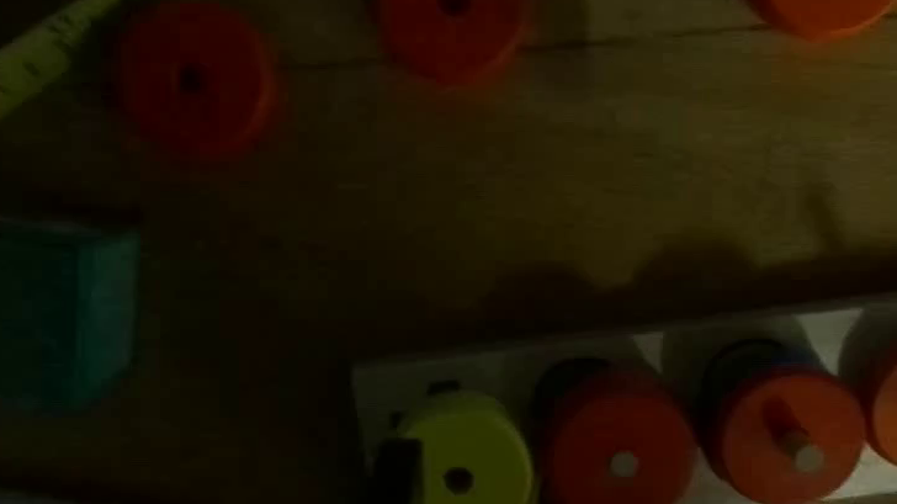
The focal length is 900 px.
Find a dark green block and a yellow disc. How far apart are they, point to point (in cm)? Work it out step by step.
Dark green block: at (48, 272), depth ≈ 20.2 cm
Yellow disc: at (476, 482), depth ≈ 22.4 cm
Difference across the image ≈ 10.7 cm
Depth difference = 22.4 - 20.2 = 2.2 cm
Straight-line distance = sqrt(difference across the image^2 + depth difference^2) = sqrt(10.7^2 + 2.2^2) = 10.9 cm
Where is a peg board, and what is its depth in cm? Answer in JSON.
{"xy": [848, 328], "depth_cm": 23.6}
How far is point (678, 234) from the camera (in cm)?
24.0
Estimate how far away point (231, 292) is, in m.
0.243
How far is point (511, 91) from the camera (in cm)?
23.0
